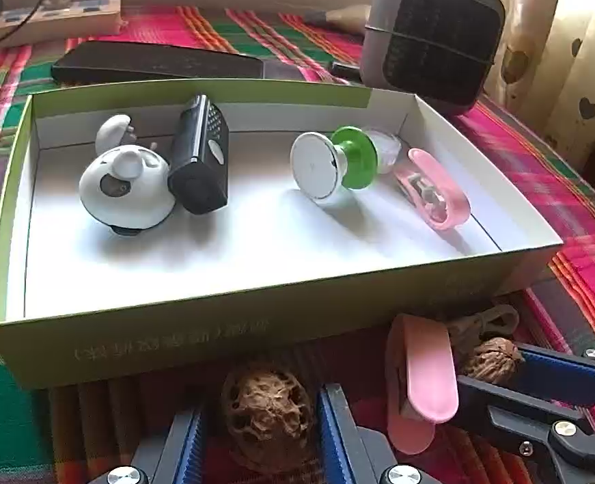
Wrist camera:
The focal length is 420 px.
Depth-wise, of the surface at [452, 142] and the surface at [536, 159], the nearer is the surface at [452, 142].
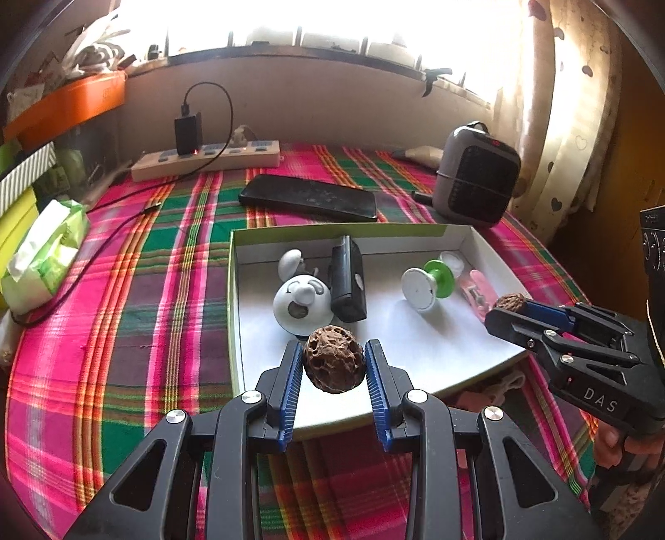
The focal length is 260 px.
Depth-wise, of the surface at [275, 251] and the surface at [227, 128], the nearer is the surface at [275, 251].
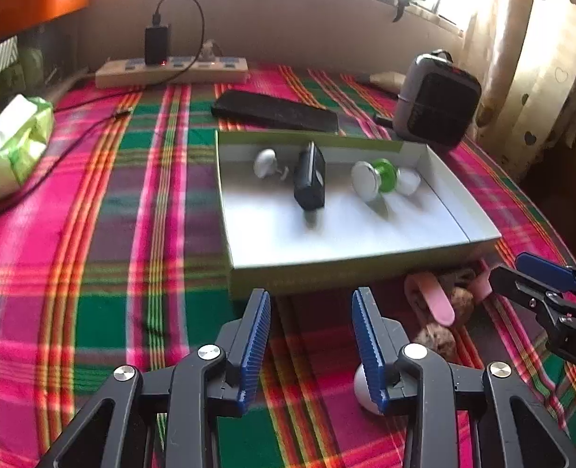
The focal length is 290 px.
Depth-wise, of the surface at [466, 89] and the surface at [205, 378], the nearer is the surface at [205, 378].
